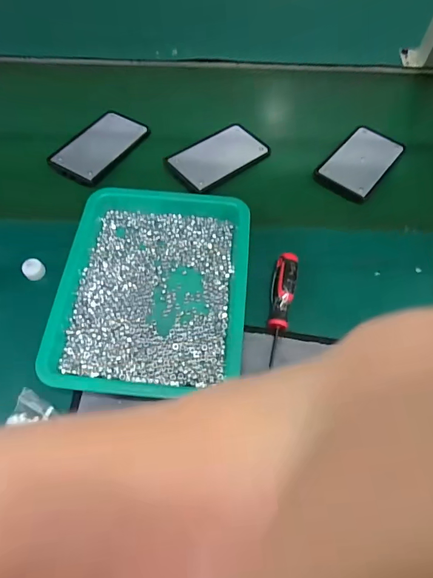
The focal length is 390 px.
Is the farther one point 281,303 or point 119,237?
point 119,237

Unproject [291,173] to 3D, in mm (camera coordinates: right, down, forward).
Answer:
(92, -142, 484)

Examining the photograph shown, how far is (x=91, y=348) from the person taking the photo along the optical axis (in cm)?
35.8

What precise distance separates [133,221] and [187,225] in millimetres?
61

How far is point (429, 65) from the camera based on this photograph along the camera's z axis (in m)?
0.567

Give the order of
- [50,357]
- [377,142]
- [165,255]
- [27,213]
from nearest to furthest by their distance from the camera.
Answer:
[50,357] < [165,255] < [377,142] < [27,213]

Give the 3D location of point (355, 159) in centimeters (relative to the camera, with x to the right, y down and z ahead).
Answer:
(17.3, -16.1, 48.9)

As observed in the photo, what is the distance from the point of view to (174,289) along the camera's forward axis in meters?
0.396

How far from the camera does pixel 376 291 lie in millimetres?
429

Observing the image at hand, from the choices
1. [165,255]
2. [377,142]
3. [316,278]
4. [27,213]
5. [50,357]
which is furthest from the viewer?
[27,213]

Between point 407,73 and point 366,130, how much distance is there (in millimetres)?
145

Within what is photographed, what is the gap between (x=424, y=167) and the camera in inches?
19.59

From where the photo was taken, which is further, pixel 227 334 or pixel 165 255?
pixel 165 255

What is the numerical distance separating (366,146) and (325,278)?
18.8cm

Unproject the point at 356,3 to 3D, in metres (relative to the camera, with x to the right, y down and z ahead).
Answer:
(0.246, -0.500, 0.689)

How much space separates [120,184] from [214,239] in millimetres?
139

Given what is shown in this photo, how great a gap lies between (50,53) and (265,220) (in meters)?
1.096

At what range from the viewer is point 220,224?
1.422ft

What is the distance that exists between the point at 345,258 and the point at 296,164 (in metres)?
0.133

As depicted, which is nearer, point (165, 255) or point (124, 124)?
point (165, 255)

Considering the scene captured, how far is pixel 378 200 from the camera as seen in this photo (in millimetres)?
469

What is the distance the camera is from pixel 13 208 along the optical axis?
0.712 m

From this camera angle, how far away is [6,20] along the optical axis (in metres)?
1.063
